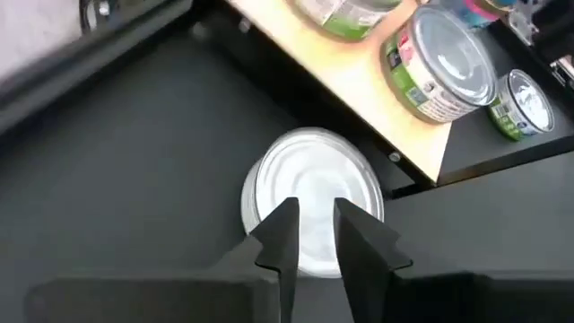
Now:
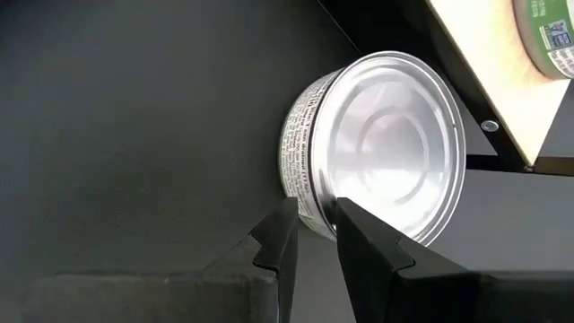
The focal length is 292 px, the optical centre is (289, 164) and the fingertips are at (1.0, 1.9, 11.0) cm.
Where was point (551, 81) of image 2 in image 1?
[434, 126]
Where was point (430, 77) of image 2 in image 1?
[335, 140]
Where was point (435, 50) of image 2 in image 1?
[343, 117]
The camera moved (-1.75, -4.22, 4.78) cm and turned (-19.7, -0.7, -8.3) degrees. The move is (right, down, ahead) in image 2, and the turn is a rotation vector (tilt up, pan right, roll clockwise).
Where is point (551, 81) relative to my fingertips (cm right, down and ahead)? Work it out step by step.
In image 1: (434, 126)
Lens distortion: small
With the camera's turn undone = (434, 126) rotated by (19.7, 0.7, 8.3) degrees = (465, 40)
Parallax in x = 465 - 551 = -86 px
Pixels from centre = 465 - 289 = 176 px
Depth = (focal length · move right - pixels from centre · move ahead) / parallax = (292 · (-1.75) - 176 · 4.78) / (-86) = (-511 - 841.28) / (-86) = -1352.28 / (-86) = 15.7 cm
Right of the camera ≈ 14.3 cm
Down from the camera ≈ -4.6 cm
Offset = (right, down, depth) - fingertips = (14.3, -4.6, 15.7) - (1.0, 1.9, 11.0) = (13.3, -6.5, 4.7) cm
If I closed now, would that point be between the fingertips? no
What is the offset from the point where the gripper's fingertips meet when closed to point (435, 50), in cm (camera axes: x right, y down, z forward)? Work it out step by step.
In image 1: (343, 117)
Lens distortion: small
With the camera's turn undone = (343, 117) rotated by (19.7, 0.7, 8.3) degrees = (368, 14)
Parallax in x = 368 - 435 = -67 px
Pixels from centre = 368 - 289 = 79 px
Depth = (focal length · move right - pixels from centre · move ahead) / parallax = (292 · (-1.75) - 79 · 4.78) / (-67) = (-511 - 377.62) / (-67) = -888.62 / (-67) = 13.3 cm
Right of the camera = (x - centre x) · depth / focal length = (435 - 289) · 13.3 / 292 = 6.7 cm
Down from the camera = (y - centre y) · depth / focal length = (50 - 164) · 13.3 / 292 = -5.2 cm
Offset = (right, down, depth) - fingertips = (6.7, -5.2, 13.3) - (1.0, 1.9, 11.0) = (5.7, -7.1, 2.3) cm
If I closed now, would that point be between the fingertips? no
